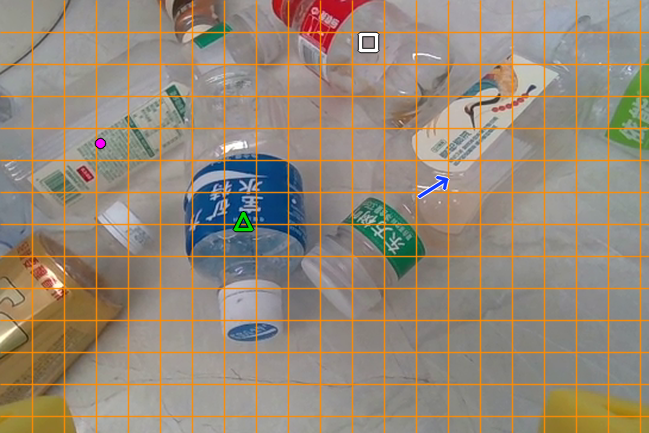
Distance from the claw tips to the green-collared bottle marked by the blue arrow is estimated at fifteen centimetres.
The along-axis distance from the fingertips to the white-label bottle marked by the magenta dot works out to twenty-two centimetres.
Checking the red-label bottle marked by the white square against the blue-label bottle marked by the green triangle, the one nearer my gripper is the blue-label bottle.
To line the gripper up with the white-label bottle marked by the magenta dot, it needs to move thirteen centimetres left.
